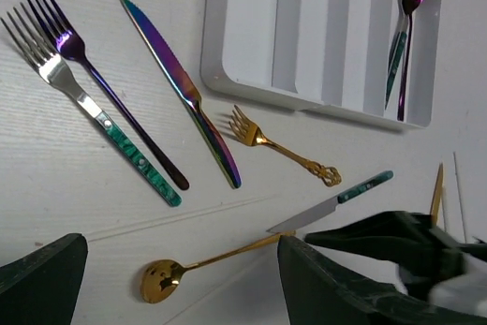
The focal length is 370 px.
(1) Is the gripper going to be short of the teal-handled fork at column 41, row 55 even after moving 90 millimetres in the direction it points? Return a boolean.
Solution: true
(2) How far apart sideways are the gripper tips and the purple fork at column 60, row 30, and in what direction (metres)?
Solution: left 0.108 metres
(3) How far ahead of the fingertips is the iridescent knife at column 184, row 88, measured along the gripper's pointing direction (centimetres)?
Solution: around 23.6 centimetres
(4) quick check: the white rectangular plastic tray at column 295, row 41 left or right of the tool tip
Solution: right
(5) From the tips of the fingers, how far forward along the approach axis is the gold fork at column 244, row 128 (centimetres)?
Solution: around 23.5 centimetres
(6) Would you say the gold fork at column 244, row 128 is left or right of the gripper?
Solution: right
